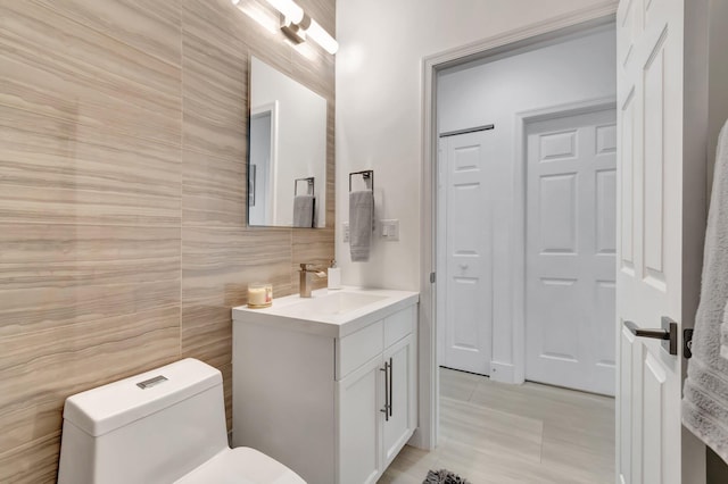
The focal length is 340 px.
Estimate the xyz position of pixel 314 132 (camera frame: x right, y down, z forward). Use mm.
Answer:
(-273, -606, 1882)

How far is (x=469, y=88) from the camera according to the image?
2.64 m

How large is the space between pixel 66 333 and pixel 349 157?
148cm

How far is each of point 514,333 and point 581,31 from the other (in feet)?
6.15

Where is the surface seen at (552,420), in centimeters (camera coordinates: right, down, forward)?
(110, 104, 199)

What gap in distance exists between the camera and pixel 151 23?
1.16 m

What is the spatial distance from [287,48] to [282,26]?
94 millimetres

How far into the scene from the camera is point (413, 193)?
1.79 meters

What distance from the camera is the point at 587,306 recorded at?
7.68 feet

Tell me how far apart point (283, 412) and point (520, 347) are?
1.89 metres

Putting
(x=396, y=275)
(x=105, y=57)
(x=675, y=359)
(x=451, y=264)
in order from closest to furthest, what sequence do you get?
(x=675, y=359), (x=105, y=57), (x=396, y=275), (x=451, y=264)

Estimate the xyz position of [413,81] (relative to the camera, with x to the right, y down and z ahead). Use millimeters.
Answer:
(262, -852, 1803)

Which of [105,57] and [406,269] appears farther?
[406,269]

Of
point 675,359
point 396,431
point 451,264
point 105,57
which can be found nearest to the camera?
point 675,359

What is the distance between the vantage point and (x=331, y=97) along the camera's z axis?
6.66 ft

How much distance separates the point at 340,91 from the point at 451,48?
661 mm

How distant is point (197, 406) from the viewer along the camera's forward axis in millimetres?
1054

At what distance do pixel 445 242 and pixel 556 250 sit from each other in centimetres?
80

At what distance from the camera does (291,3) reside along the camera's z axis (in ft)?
5.23

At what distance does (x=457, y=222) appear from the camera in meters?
2.73

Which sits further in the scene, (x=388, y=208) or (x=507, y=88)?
(x=507, y=88)

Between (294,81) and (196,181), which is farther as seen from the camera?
(294,81)

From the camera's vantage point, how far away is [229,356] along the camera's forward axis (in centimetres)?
142
